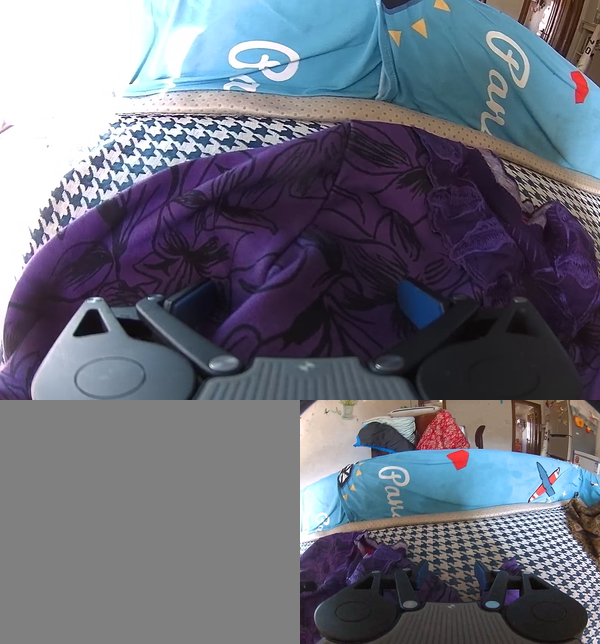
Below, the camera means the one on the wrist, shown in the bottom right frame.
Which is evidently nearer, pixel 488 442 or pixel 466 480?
pixel 466 480

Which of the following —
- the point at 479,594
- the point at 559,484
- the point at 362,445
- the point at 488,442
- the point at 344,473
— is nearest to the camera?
the point at 479,594

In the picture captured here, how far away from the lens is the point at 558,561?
21.7cm

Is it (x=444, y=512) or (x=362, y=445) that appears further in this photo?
(x=362, y=445)

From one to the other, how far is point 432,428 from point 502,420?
116.61 inches

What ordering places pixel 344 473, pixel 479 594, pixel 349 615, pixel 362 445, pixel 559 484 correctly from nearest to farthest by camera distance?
pixel 349 615, pixel 479 594, pixel 344 473, pixel 559 484, pixel 362 445

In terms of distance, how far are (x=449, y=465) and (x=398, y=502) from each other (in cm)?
16.4

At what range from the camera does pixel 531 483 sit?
1.223ft

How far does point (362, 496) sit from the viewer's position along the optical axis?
0.318 metres

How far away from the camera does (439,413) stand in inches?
31.81

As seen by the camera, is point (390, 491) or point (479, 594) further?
point (390, 491)

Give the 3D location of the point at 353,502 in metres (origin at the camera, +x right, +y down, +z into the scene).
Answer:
(-0.273, -0.078, 0.317)

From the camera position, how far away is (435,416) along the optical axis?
2.713 feet

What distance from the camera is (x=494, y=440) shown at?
9.475ft

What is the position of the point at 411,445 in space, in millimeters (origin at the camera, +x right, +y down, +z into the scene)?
(-333, -715, 1001)

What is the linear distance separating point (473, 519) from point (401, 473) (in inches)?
8.56

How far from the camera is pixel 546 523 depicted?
1.034 feet

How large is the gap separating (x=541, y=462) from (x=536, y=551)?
32.0 centimetres

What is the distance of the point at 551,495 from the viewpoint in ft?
1.286

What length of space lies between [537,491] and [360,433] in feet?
4.274

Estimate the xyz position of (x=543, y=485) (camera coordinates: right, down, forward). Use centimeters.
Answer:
(31.6, -15.3, 37.9)

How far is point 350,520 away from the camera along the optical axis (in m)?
0.331

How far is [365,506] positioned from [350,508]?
5.1 centimetres
